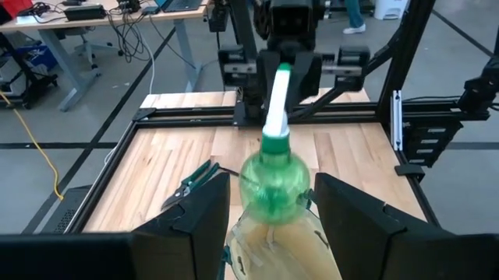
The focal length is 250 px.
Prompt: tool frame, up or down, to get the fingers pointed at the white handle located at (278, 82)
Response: Shift up.

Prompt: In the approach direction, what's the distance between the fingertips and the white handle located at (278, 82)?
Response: I'd say 16.8 cm.

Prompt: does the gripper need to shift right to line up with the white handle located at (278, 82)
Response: Yes.

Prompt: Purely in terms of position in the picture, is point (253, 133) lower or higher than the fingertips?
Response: In the picture, point (253, 133) appears higher than the fingertips.

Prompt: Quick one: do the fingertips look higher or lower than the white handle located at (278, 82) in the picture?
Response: In the picture, the fingertips appear lower than the white handle located at (278, 82).

